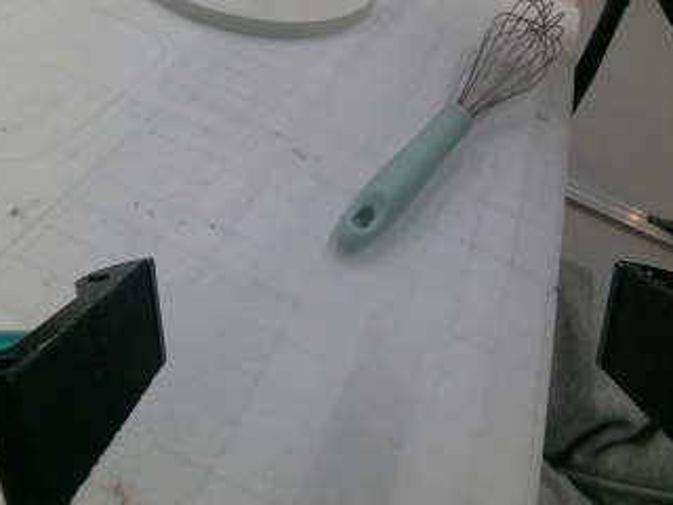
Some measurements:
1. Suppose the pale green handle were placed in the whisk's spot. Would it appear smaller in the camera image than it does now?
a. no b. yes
b
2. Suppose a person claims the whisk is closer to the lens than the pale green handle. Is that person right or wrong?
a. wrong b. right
a
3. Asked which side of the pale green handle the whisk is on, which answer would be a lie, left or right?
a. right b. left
b
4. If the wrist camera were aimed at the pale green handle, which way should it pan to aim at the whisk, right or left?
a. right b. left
a
